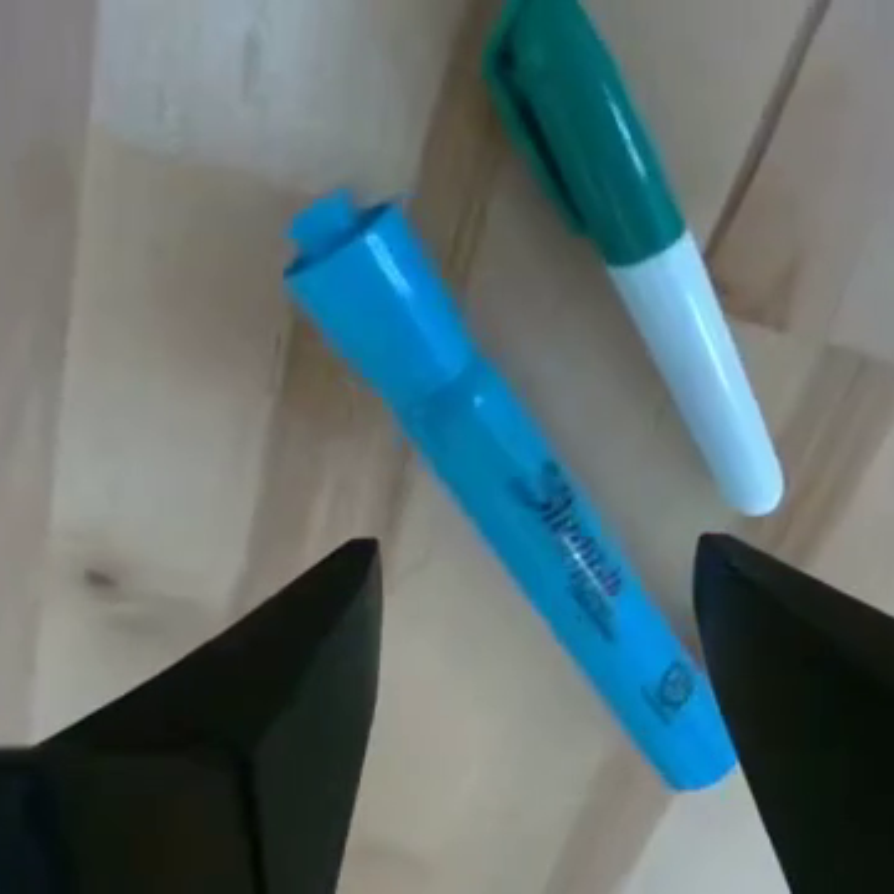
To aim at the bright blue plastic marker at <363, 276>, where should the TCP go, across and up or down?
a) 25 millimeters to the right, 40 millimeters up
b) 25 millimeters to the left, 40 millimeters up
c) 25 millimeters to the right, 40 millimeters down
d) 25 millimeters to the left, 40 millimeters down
b
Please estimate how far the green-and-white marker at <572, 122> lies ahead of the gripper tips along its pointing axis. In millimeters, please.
11 millimeters
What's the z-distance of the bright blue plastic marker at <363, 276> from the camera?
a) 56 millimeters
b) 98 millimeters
b
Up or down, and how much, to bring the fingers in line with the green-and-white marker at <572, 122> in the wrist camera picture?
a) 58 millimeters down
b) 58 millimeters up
b
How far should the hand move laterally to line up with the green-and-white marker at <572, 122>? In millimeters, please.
1 millimeter to the right
